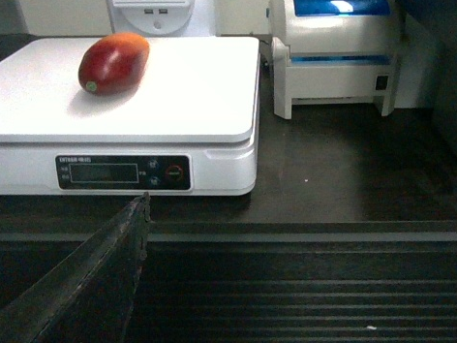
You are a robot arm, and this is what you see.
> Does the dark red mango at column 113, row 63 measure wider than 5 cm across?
yes
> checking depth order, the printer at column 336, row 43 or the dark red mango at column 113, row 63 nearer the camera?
the dark red mango
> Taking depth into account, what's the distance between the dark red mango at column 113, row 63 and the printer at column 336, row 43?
27.1 cm
